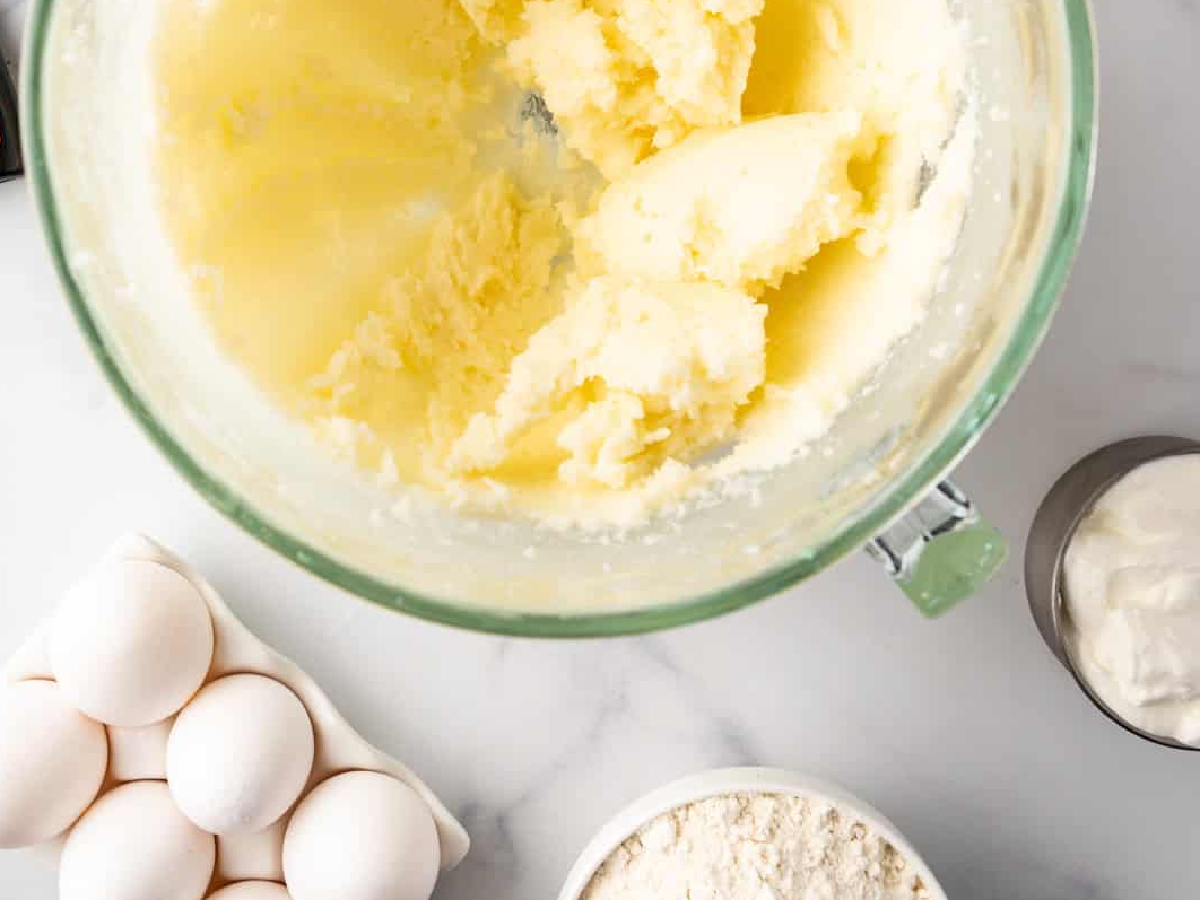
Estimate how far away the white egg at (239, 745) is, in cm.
69.5
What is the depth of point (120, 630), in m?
0.70
